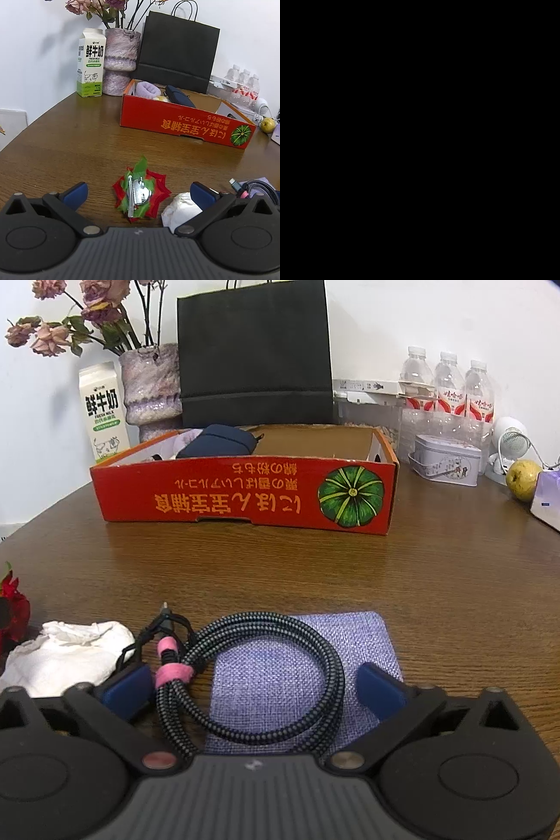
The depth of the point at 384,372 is 50.7 centimeters.
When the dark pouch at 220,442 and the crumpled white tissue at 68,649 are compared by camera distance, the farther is the dark pouch.
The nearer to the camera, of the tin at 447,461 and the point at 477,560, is the point at 477,560.
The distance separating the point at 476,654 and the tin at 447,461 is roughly 37.2 centimeters.
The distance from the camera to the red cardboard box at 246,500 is 30.4 centimeters.
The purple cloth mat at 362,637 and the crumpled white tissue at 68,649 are 18.0 centimeters apart.
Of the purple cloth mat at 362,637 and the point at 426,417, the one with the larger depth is the point at 426,417.
